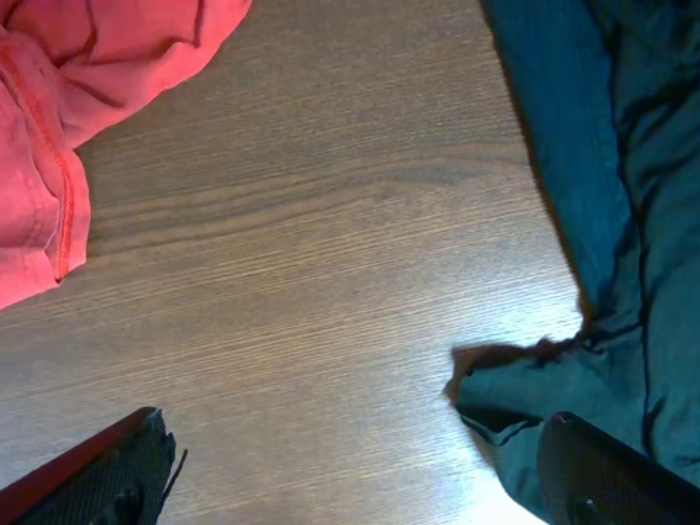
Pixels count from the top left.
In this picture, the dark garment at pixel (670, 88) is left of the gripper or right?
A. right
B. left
A.
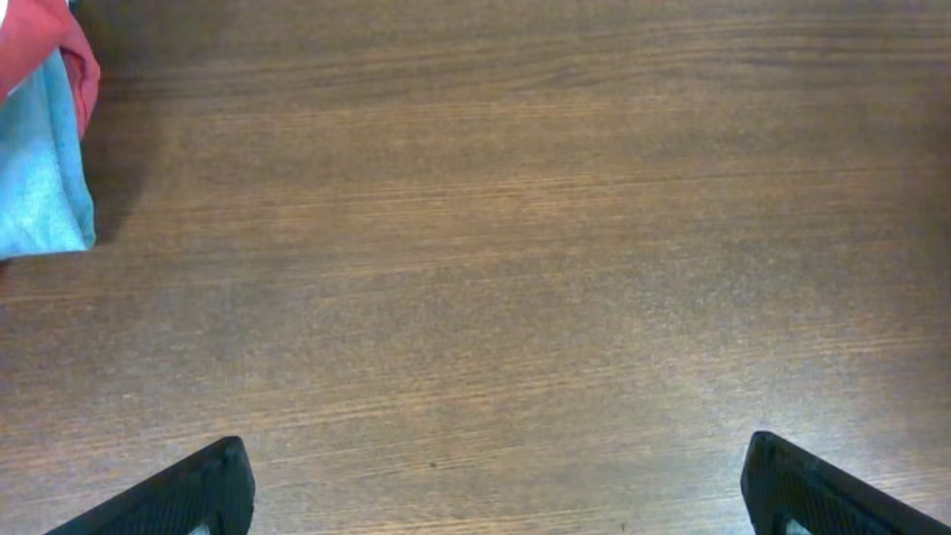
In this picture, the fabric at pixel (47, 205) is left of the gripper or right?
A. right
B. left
B.
